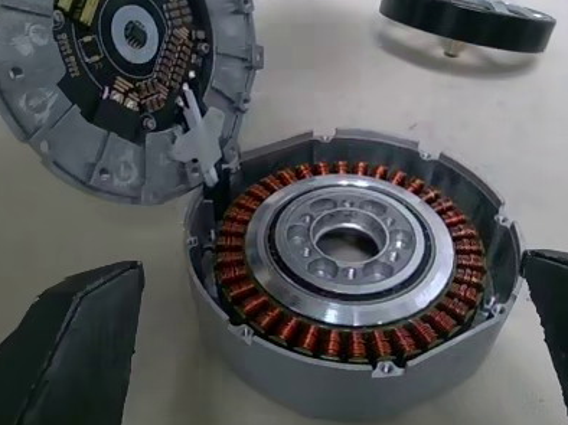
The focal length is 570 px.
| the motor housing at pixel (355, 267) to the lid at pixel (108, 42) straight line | 0.09 m. |
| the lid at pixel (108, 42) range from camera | 0.15 m. |
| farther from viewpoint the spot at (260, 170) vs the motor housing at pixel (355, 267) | The spot at (260, 170). |
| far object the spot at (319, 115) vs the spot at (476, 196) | The spot at (319, 115). |
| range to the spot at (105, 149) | 0.14 m. |
